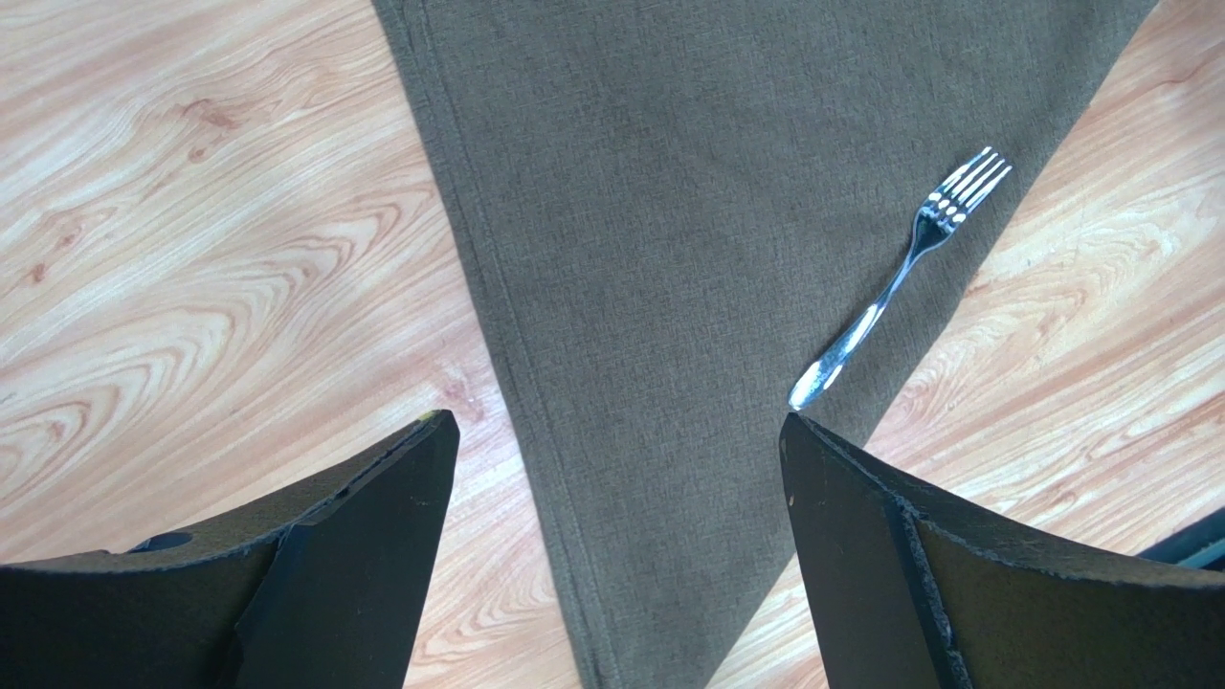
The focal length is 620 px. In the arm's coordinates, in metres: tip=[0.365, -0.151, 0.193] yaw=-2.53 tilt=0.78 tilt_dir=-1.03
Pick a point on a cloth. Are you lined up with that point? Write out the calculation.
Cloth: at (691, 149)
Going straight down, the gripper lands at: (595, 351)
Offset right in the image ≈ 0.048 m
Offset up in the image ≈ 0.105 m
Image right, in the arm's axes = (cos(yaw), sin(yaw)) = (cos(-2.53), sin(-2.53)) = (-0.819, -0.574)
Image up, in the arm's axes = (-sin(yaw), cos(yaw)) = (0.574, -0.819)
Move = offset right × image right + offset up × image up = 0.048 × (-0.819, -0.574) + 0.105 × (0.574, -0.819) = (0.021, -0.114) m
Target = tip + move = (0.365, -0.151) + (0.021, -0.114) = (0.386, -0.265) m
Distance to move = √(0.021² + (-0.114)²) = 0.116 m
Lined up (within 0.02 m)? 0.116 ≥ 0.02, so no
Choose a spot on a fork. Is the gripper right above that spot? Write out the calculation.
Fork: at (963, 189)
Going straight down, the gripper lands at: (595, 351)
Offset right in the image ≈ 0.198 m
Offset up in the image ≈ 0.089 m
Image right, in the arm's axes = (cos(yaw), sin(yaw)) = (cos(-2.53), sin(-2.53)) = (-0.819, -0.574)
Image up, in the arm's axes = (-sin(yaw), cos(yaw)) = (0.574, -0.819)
Move = offset right × image right + offset up × image up = 0.198 × (-0.819, -0.574) + 0.089 × (0.574, -0.819) = (-0.111, -0.187) m
Target = tip + move = (0.365, -0.151) + (-0.111, -0.187) = (0.254, -0.338) m
Distance to move = √((-0.111)² + (-0.187)²) = 0.217 m
Lined up (within 0.02 m)? 0.217 ≥ 0.02, so no
